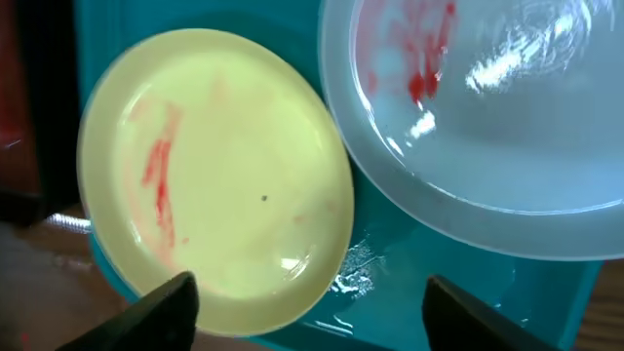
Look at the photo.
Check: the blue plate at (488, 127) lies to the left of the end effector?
no
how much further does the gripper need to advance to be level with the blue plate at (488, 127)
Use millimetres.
about 79 mm
